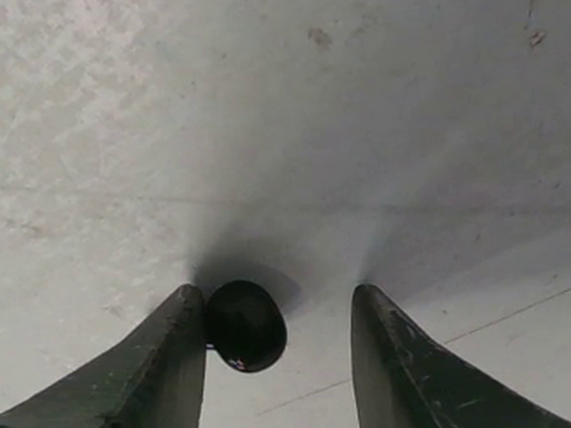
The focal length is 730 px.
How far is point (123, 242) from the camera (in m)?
0.14
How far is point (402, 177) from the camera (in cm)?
12.9
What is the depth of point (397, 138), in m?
0.12
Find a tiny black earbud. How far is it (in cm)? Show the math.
Location: (244, 326)
Opposite edges: (213, 293), (278, 359)
Size in pixels = √((278 − 213)² + (359 − 293)²) = 93 px
Real size ≈ 1.9 cm
Distance = focal length × real size / size in pixels = 730 × 1.9 / 93 = 14.9 cm
